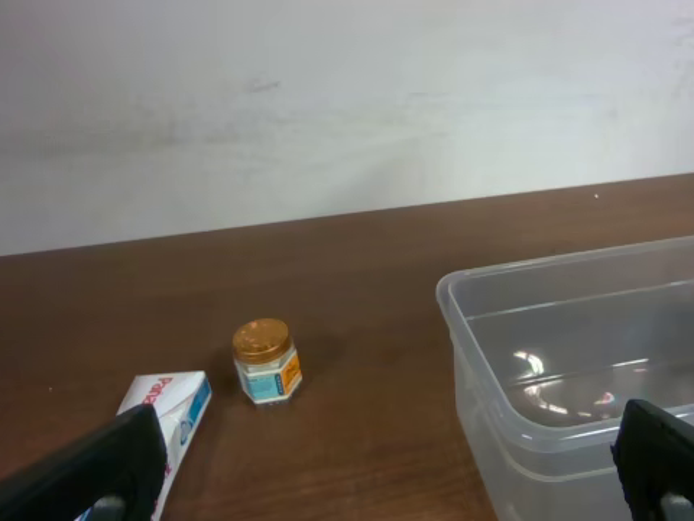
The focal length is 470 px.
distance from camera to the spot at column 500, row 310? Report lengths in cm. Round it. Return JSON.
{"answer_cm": 29}
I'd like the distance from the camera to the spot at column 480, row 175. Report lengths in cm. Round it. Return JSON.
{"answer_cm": 62}
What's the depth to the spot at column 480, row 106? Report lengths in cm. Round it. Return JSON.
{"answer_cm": 58}
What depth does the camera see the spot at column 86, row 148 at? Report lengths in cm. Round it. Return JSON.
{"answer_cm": 57}
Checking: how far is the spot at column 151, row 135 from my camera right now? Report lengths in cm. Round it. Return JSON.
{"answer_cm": 57}
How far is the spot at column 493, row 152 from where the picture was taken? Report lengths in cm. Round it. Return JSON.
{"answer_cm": 61}
